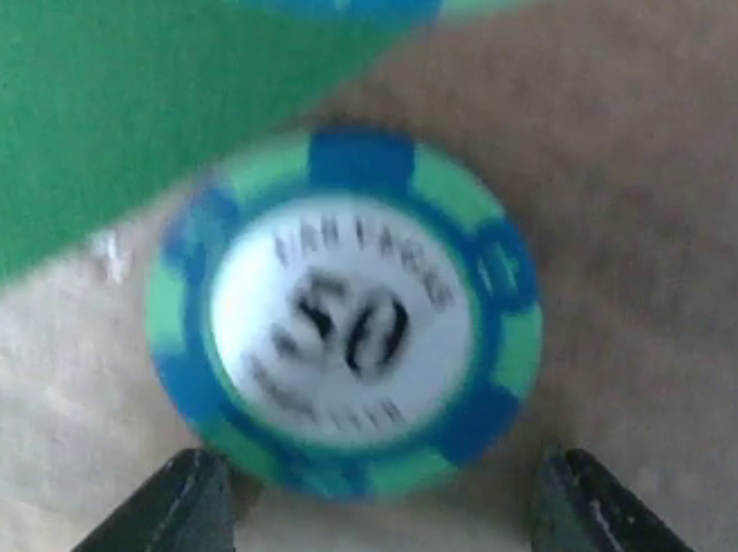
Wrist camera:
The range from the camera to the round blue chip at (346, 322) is 3 inches.
